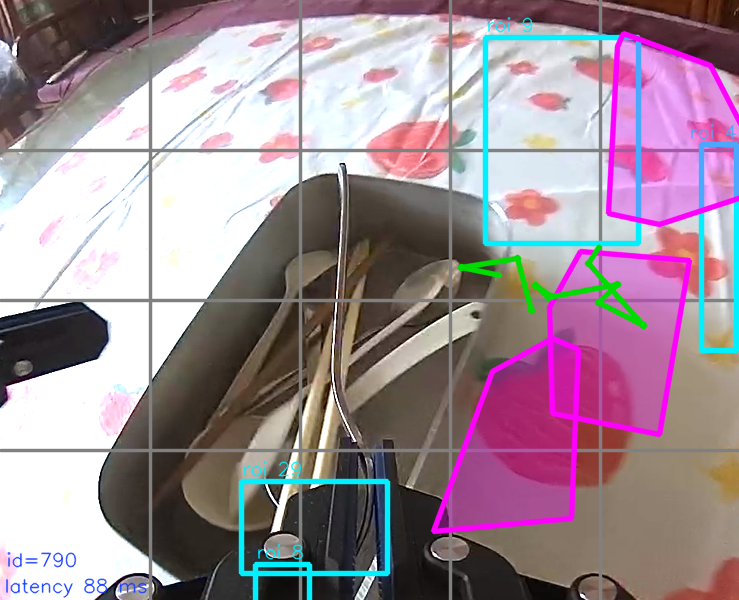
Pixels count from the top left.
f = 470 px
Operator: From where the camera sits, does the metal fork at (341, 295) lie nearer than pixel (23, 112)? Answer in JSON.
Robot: {"answer": true}
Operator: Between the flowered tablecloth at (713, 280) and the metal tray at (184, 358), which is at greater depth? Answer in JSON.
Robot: {"answer": "flowered tablecloth"}
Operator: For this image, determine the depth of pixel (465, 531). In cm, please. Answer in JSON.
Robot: {"answer_cm": 18.1}
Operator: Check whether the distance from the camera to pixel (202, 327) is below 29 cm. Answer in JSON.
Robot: {"answer": true}
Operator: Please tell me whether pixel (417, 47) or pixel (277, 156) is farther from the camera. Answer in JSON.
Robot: {"answer": "pixel (417, 47)"}
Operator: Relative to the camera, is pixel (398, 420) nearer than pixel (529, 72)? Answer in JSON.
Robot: {"answer": true}
